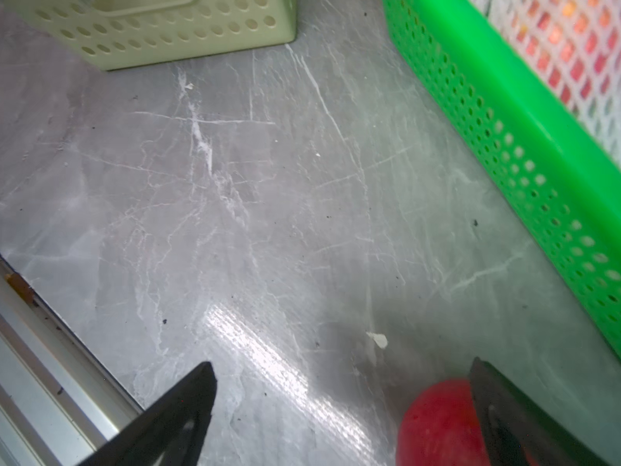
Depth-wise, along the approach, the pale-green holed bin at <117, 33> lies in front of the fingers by 18.4 cm.
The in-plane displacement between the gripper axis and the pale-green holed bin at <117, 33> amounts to 18.2 cm left and 12.4 cm up.
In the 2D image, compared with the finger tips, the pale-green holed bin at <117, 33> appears higher.
